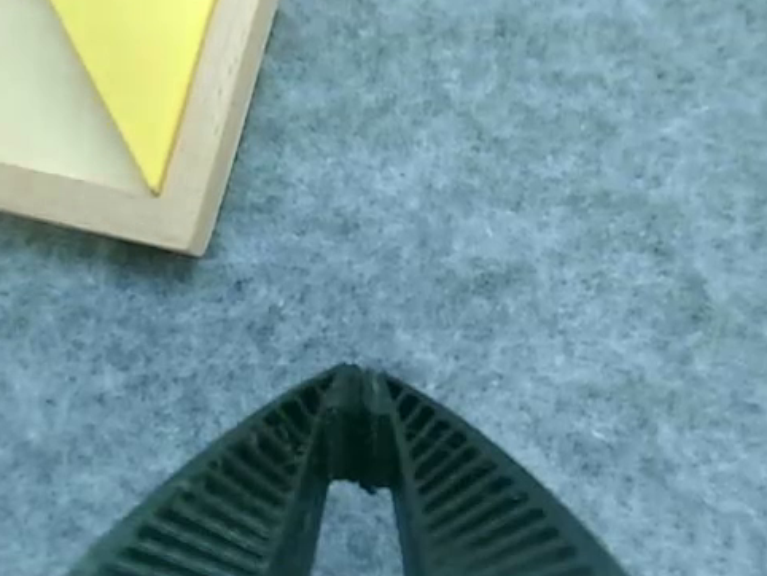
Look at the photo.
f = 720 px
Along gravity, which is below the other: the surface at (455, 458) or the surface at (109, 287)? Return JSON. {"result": "surface at (109, 287)"}
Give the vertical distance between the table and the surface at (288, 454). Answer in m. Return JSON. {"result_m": 0.038}
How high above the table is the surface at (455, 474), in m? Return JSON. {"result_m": 0.039}
